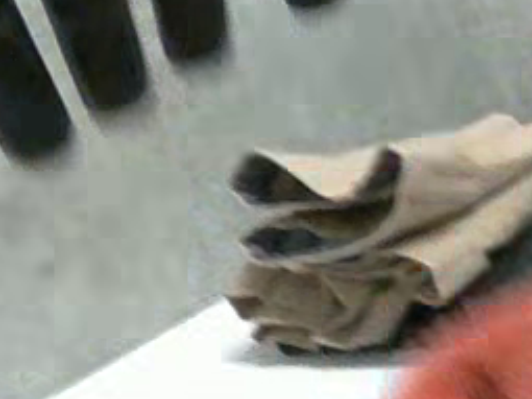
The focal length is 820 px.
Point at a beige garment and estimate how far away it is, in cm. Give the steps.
Pixel: (384, 230)
Edge pixels: (414, 141), (440, 306)
Size in the image = √((440 - 414)² + (306 - 141)²) = 167 px
Real size ≈ 9.7 cm
Depth = focal length × real size / size in the image = 820 × 9.7 / 167 = 47.6 cm
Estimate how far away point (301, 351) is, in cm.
60.5
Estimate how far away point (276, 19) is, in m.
1.002
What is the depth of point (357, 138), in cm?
111.5
